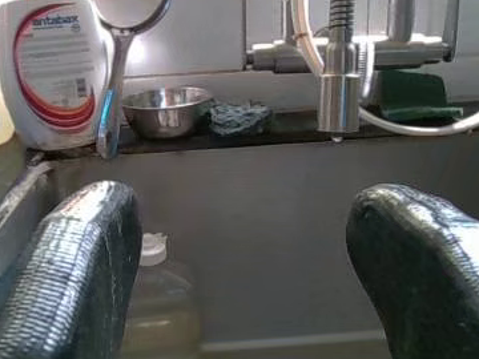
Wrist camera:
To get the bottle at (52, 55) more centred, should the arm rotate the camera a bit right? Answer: no
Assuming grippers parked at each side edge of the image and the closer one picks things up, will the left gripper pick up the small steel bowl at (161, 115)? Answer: yes
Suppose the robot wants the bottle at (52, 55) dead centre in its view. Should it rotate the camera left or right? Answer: left
